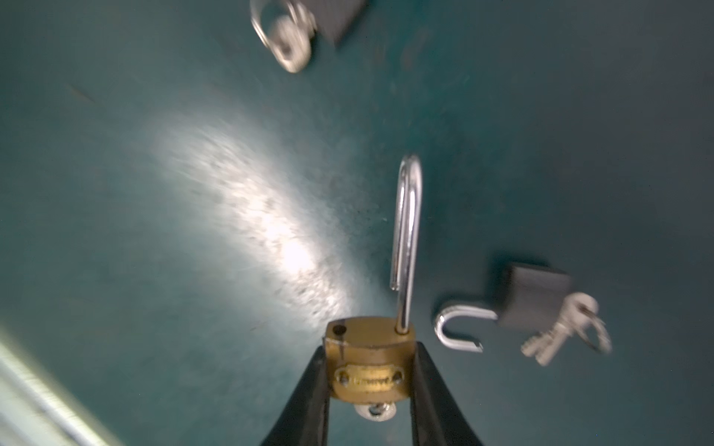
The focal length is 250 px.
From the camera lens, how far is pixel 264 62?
0.380 feet

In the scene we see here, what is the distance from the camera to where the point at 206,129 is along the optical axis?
12.2cm

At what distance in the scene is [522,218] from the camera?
0.128 m

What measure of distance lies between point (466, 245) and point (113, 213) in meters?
0.186

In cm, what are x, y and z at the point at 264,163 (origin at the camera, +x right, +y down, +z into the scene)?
(-5.2, -2.4, 12.5)

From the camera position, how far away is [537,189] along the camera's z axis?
125 mm

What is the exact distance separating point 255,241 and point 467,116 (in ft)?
0.398

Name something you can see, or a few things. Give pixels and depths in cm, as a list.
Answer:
- brass padlock (369,339): 8.1 cm
- key (375,411): 9.0 cm

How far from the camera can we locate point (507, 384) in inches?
5.82

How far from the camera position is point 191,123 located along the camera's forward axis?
122 mm

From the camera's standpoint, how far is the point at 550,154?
0.122 meters

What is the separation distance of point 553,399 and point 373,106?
18.8 cm

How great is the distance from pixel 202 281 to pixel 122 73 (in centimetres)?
10.1

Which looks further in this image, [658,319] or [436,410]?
[658,319]

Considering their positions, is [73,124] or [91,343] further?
[91,343]

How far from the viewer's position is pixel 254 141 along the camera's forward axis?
0.402 ft

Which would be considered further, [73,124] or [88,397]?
[88,397]

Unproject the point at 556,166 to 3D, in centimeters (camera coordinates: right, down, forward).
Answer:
(9.1, -2.2, 12.3)
